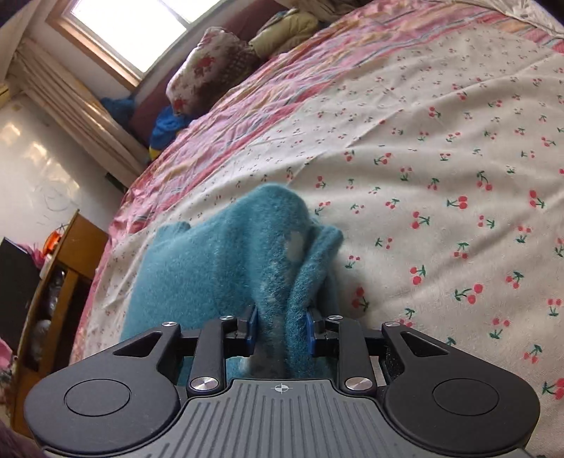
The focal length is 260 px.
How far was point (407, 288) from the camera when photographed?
0.524 ft

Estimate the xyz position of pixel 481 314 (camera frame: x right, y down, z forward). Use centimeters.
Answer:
(11.5, 4.1, 11.7)

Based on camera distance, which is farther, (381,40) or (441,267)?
(381,40)

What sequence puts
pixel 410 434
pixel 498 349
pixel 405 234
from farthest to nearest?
1. pixel 405 234
2. pixel 498 349
3. pixel 410 434

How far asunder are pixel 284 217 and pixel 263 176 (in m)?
0.198

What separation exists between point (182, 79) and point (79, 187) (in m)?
1.383

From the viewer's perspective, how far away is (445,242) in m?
0.156

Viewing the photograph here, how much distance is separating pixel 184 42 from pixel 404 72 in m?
2.043

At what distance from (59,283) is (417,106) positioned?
1623 mm

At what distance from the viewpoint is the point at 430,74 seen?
0.263 metres

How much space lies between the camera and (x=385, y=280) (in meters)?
0.173

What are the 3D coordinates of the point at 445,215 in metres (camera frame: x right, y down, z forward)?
(0.119, -0.020, 0.165)

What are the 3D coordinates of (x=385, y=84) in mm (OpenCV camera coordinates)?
(146, -225, 305)

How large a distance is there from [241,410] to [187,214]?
17.44 inches

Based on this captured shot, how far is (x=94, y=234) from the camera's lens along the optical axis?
130.8 cm

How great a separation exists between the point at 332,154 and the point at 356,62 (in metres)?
0.282

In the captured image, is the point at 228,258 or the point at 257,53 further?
the point at 257,53

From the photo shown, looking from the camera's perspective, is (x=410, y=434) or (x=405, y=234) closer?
(x=410, y=434)

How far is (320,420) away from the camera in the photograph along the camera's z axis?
0.150 ft

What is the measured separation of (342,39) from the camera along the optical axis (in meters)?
0.493

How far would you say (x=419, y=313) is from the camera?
0.144m

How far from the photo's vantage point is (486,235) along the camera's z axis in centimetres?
13.7

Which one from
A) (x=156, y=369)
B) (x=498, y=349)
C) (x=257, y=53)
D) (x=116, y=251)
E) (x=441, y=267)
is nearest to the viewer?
(x=156, y=369)
